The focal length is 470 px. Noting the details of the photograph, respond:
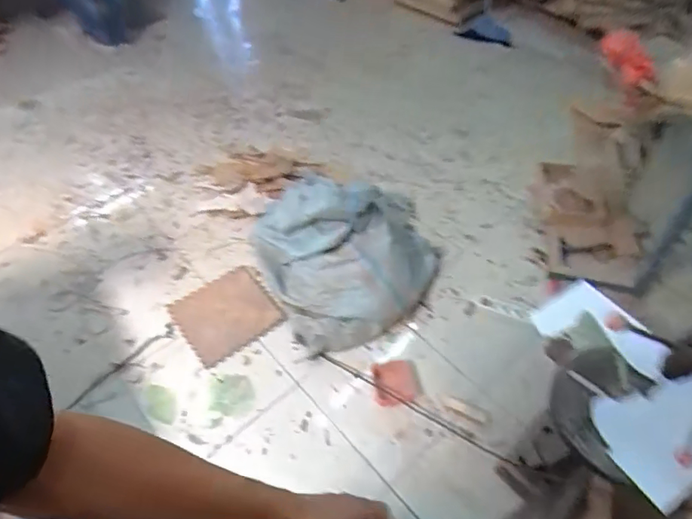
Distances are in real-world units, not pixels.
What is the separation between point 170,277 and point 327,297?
0.590m

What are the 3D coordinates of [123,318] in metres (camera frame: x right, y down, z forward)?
(-0.741, 0.197, 1.559)

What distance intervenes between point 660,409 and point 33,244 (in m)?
1.930

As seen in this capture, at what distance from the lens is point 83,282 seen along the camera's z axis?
1.642 meters

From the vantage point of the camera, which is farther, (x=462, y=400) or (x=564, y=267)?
(x=564, y=267)

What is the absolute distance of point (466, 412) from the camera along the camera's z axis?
4.434 ft

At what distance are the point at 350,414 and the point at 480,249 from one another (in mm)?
870

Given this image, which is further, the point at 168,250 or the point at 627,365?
the point at 168,250

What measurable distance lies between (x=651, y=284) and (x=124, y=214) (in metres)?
1.892

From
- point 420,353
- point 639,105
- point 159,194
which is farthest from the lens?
point 159,194

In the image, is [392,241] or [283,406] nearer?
[283,406]

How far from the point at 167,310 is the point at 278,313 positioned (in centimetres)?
37.5

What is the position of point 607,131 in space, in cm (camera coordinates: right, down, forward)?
(82.9, -40.6, 148.0)

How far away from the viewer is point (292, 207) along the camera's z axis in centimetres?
151.2

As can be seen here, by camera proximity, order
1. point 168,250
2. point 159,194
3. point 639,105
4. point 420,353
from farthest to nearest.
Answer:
point 159,194
point 168,250
point 420,353
point 639,105

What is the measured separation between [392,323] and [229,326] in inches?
21.51

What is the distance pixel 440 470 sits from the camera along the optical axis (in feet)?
4.156

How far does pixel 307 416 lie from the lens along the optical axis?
137.6cm

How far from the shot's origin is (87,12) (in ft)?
7.156

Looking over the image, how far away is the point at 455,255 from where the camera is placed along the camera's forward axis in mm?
1862

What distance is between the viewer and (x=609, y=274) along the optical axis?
161.4 cm

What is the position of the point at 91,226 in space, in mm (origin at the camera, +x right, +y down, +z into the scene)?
(-979, -125, 1792)

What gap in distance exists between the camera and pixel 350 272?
4.927 feet
